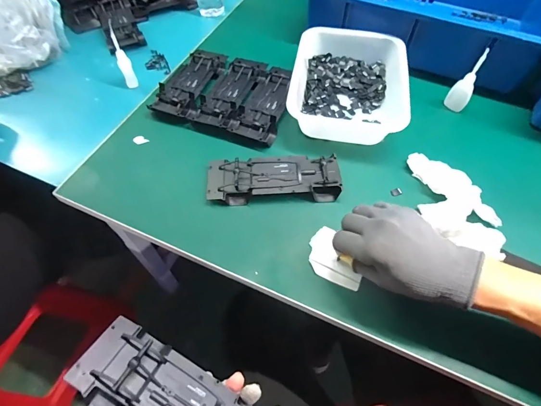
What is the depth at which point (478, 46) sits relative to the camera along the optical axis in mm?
538

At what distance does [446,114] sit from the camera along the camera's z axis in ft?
1.896

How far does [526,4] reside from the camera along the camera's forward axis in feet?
2.222

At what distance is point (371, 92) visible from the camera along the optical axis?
0.585m

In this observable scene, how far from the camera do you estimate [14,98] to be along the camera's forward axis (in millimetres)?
605

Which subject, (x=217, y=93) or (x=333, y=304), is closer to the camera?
(x=333, y=304)

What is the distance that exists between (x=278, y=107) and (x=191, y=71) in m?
0.187

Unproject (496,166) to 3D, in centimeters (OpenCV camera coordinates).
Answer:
(37.0, -6.0, 52.6)

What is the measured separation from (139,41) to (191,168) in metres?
0.354

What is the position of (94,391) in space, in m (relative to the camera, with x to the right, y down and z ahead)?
(-0.161, 0.173, 0.294)

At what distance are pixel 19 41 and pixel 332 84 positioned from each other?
57.8 cm

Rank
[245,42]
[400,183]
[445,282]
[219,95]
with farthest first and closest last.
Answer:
1. [245,42]
2. [219,95]
3. [400,183]
4. [445,282]

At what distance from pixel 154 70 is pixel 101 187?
0.944ft

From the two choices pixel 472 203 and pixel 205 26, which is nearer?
pixel 472 203

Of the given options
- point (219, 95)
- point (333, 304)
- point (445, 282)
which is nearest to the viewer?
point (445, 282)

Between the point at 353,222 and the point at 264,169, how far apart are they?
0.167 meters

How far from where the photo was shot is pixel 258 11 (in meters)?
0.751

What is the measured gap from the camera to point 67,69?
0.652 metres

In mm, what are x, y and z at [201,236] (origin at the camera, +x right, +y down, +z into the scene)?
(-95, 46, 444)

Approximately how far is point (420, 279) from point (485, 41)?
1.469 ft

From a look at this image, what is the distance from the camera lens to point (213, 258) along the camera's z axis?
0.425m

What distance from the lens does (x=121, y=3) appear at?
0.723m

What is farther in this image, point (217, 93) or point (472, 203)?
point (217, 93)
